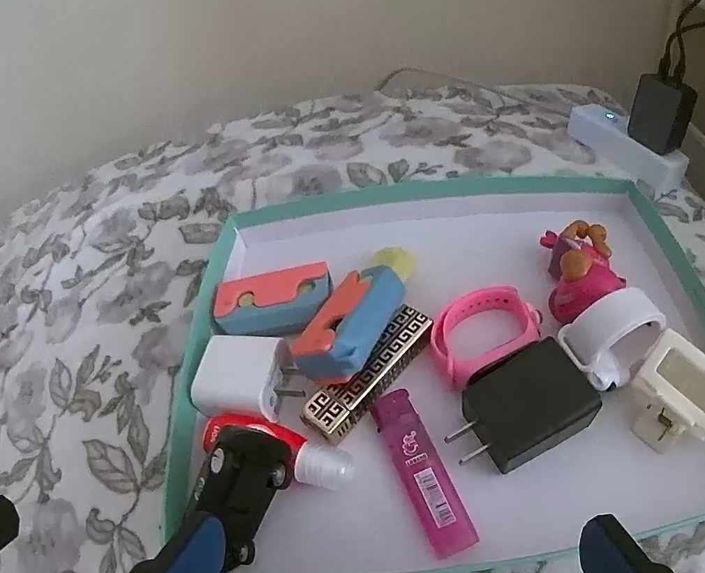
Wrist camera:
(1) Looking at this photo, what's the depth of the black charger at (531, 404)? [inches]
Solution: 6.4
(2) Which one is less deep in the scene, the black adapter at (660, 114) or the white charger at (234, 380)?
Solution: white charger
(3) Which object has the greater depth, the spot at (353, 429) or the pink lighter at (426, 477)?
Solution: spot at (353, 429)
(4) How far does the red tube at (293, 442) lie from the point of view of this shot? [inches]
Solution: 7.2
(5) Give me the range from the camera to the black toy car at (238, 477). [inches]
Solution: 6.0
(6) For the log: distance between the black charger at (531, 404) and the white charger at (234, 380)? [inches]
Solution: 5.4
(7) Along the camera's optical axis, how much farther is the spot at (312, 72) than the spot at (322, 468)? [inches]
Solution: 12.8
